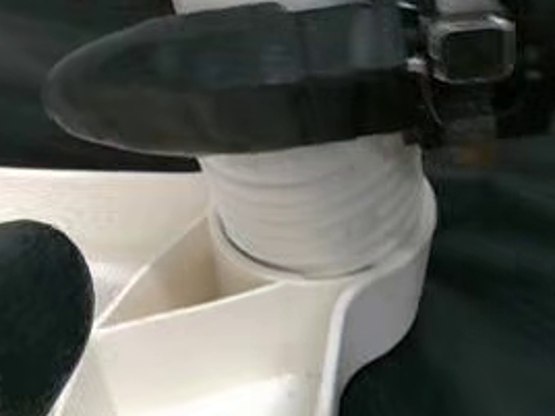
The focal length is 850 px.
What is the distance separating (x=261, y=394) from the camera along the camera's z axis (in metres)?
0.205

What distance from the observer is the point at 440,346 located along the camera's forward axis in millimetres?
227

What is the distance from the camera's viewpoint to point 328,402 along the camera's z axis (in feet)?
0.627

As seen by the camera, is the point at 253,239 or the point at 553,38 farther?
the point at 253,239

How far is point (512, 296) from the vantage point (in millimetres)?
239

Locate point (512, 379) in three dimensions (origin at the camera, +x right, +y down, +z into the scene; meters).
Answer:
(0.060, 0.044, 0.218)

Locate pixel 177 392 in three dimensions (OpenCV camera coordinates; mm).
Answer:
(-24, 44, 203)

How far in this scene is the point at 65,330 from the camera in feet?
0.305

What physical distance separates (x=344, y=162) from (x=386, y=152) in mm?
11

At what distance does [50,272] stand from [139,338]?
0.109 metres

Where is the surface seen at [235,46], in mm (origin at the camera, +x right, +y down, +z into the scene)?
(-8, -32, 167)

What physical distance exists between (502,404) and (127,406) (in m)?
0.093

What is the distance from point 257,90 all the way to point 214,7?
27mm

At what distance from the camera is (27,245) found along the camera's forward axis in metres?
0.089

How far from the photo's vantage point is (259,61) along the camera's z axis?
16.5 centimetres

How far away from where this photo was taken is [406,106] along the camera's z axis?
0.169m

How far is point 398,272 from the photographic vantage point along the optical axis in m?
0.211

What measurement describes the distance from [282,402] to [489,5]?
105 mm

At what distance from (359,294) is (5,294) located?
0.135 metres
